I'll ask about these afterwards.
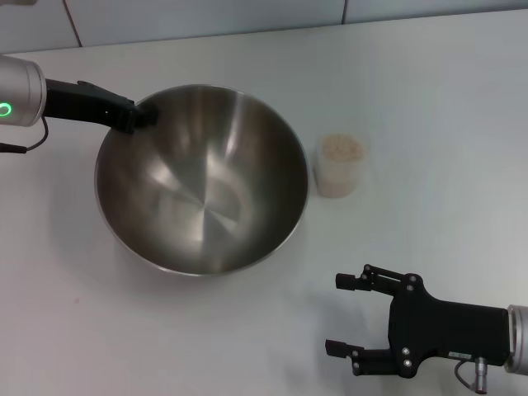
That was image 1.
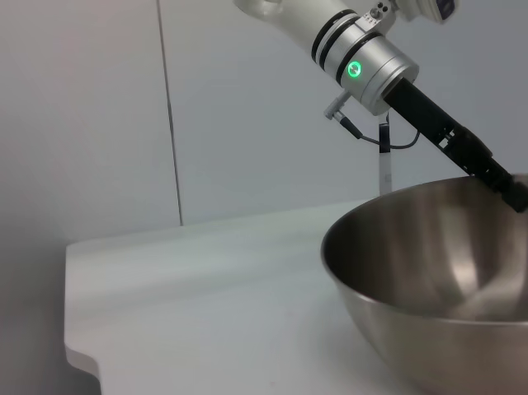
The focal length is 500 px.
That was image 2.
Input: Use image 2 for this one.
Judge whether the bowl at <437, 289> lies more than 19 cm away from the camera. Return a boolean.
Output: True
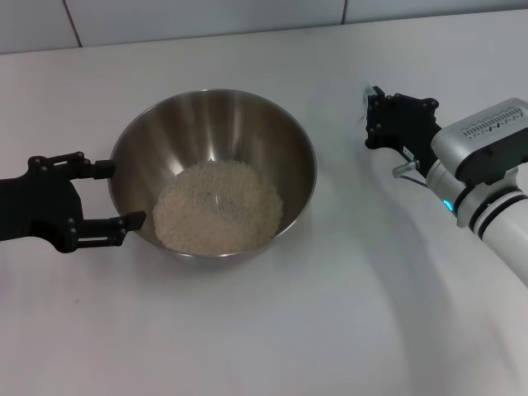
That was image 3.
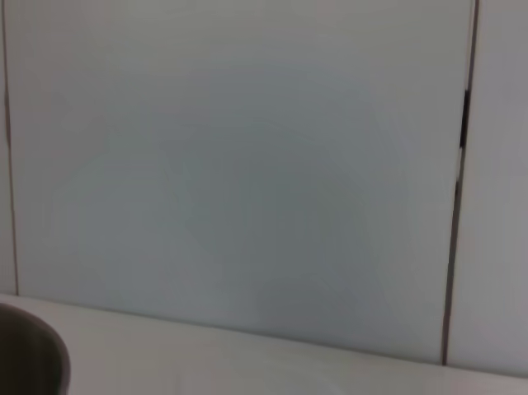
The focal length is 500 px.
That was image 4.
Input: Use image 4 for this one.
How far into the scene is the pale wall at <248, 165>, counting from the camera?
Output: 41.4 cm
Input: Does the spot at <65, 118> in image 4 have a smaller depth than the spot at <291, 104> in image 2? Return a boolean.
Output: True
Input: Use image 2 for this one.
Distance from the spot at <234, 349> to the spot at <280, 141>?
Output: 55.4 cm
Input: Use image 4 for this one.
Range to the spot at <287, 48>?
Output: 39.0 cm
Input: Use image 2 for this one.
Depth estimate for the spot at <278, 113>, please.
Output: 89.2 cm
